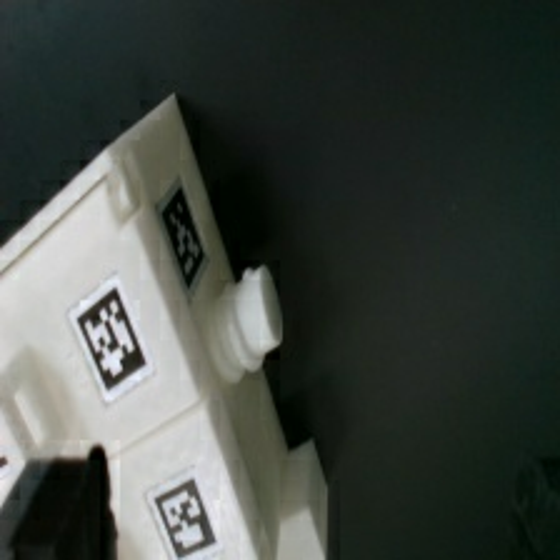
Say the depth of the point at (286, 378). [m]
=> That's 0.208 meters.
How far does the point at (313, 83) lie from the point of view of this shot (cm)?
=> Close to 17.1 centimeters.
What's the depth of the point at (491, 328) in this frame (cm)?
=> The point at (491, 328) sits about 18.6 centimeters away.
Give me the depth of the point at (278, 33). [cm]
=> Depth: 16.9 centimeters.
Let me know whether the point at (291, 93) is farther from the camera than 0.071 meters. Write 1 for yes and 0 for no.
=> 1
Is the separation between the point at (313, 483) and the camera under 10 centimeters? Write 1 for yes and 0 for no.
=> 0
